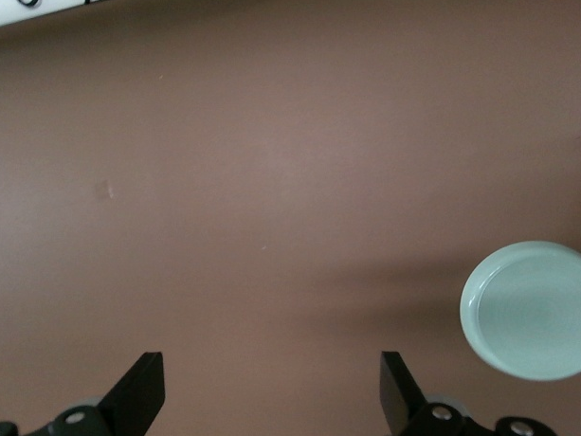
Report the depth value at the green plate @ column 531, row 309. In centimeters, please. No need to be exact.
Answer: The green plate @ column 531, row 309 sits about 43 centimeters away.
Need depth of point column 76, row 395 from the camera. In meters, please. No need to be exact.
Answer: That's 0.61 meters.
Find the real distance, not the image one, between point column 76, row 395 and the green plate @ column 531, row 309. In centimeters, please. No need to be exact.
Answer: I'd say 70 centimeters.
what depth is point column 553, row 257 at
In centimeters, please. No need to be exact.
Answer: Depth: 43 centimeters.
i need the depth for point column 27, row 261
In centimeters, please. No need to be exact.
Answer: 62 centimeters from the camera.
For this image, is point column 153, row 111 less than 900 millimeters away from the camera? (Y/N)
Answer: Y
